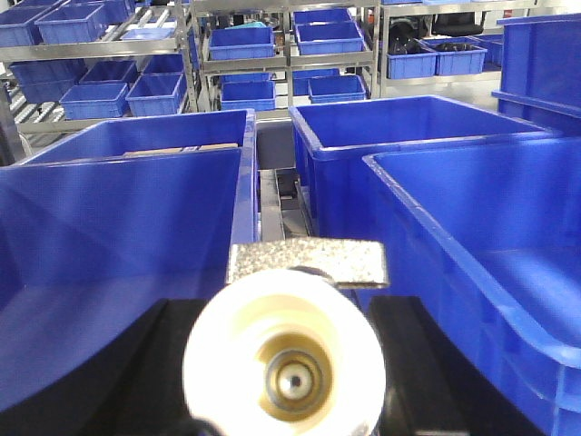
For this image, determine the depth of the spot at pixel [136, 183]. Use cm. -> 56.6 cm
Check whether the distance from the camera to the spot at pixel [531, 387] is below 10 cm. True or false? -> false
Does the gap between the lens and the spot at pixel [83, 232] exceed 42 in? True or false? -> false
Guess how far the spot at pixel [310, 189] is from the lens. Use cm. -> 70.1 cm
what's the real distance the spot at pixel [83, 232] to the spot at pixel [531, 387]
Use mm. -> 522 mm
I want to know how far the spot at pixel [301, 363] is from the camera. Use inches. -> 3.7 in
